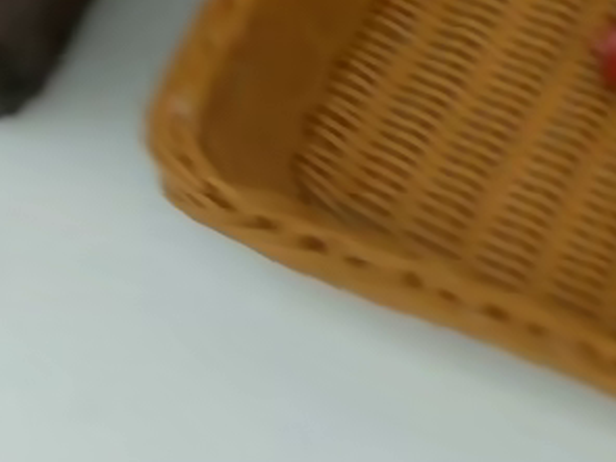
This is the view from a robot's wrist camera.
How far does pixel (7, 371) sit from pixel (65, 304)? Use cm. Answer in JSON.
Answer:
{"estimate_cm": 2.8}
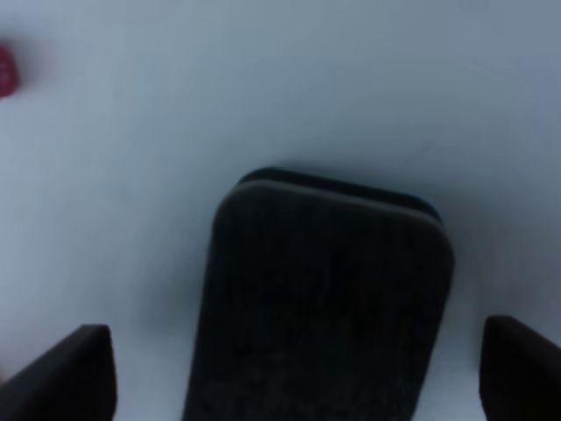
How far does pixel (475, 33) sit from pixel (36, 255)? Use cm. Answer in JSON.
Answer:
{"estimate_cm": 11.8}
